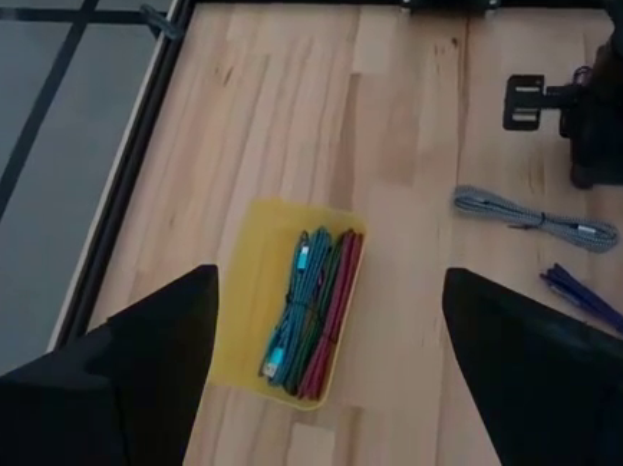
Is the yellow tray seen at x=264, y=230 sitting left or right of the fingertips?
left

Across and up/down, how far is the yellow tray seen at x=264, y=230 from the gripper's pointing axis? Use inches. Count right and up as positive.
[-1.9, -5.8]

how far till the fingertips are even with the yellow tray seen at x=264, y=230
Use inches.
15.8

